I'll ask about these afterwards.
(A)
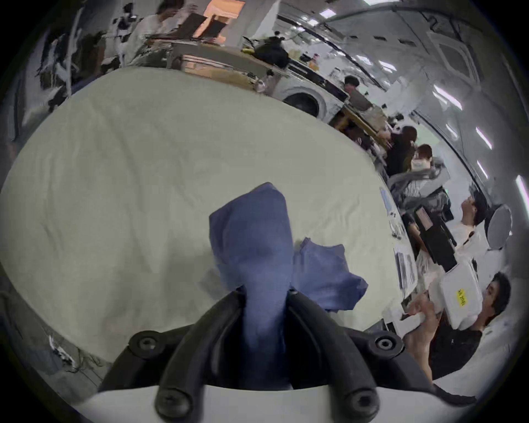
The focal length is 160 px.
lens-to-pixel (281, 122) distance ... 58.5 cm
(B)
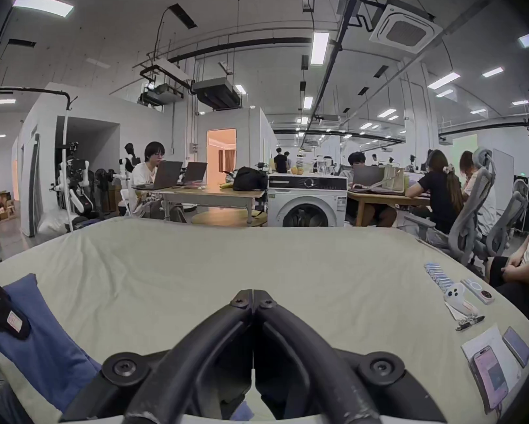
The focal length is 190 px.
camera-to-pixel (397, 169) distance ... 117.7 cm
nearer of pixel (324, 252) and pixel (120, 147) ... pixel (324, 252)
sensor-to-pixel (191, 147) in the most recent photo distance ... 568.9 cm
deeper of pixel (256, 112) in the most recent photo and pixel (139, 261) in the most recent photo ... pixel (256, 112) in the most recent photo
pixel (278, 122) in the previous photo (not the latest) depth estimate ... 57.0 cm
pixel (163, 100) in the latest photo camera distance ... 470.3 cm
